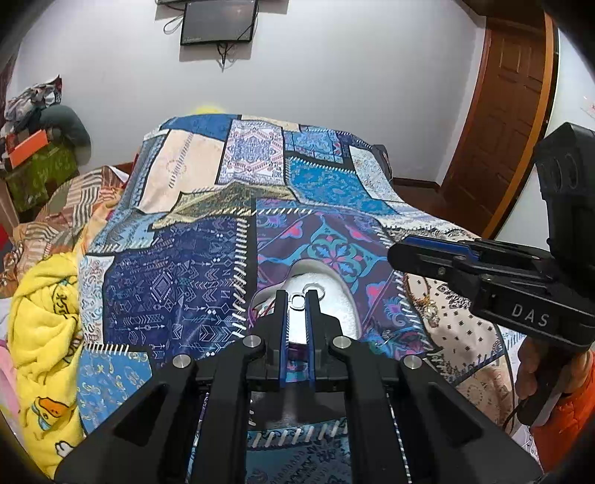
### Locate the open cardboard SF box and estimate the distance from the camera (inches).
There isn't an open cardboard SF box in this view.

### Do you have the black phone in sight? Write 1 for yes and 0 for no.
0

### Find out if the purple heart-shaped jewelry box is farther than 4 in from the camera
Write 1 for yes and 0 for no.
1

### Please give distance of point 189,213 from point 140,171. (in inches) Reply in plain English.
approx 9.0 in

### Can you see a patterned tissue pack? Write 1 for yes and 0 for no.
0

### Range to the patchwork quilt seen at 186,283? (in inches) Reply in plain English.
It's 8.4 in away.

